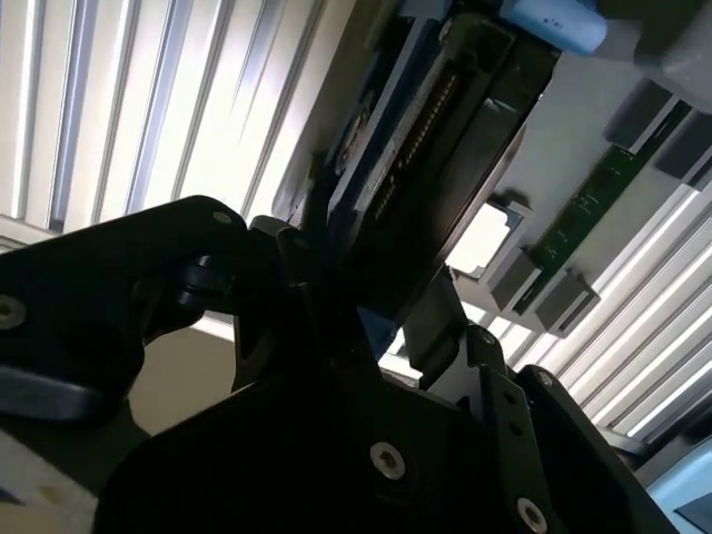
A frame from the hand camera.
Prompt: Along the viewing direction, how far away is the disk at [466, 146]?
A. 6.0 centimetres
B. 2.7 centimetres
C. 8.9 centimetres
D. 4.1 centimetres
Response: C

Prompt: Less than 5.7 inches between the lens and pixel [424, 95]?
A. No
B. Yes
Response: B

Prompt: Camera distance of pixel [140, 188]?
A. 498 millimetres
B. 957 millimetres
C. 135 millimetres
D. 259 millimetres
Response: D

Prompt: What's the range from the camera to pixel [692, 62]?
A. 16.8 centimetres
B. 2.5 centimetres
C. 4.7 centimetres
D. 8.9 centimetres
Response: D

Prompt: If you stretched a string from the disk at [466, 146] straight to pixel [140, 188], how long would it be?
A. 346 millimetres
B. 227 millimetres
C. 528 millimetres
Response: B

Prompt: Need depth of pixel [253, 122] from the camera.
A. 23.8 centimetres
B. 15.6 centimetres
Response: A

